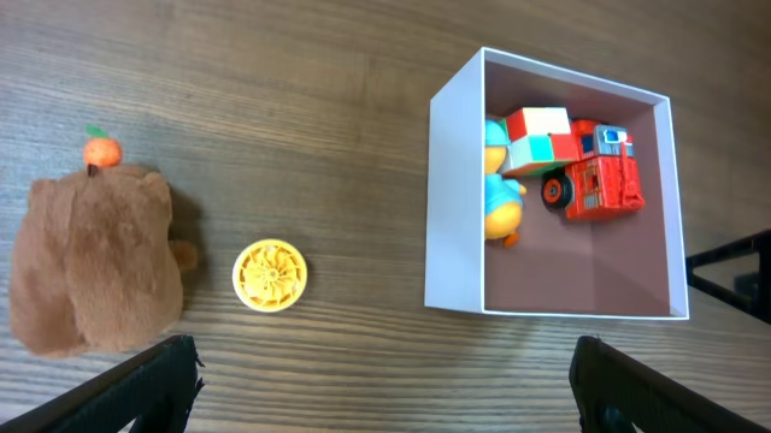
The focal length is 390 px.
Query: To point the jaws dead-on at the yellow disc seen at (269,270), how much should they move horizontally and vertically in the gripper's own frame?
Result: 8.2 centimetres to the left, 8.1 centimetres down
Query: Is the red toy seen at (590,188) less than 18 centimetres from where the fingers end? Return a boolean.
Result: false
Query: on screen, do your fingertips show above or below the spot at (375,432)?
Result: above
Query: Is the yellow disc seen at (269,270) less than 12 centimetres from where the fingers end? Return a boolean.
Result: false
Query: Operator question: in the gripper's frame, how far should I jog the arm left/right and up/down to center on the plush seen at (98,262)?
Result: 14.6 centimetres to the left, 3.5 centimetres down
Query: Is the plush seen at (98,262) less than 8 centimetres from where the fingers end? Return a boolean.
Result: false
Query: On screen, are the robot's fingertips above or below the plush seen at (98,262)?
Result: below
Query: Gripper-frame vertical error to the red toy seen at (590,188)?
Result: 5.4 centimetres down
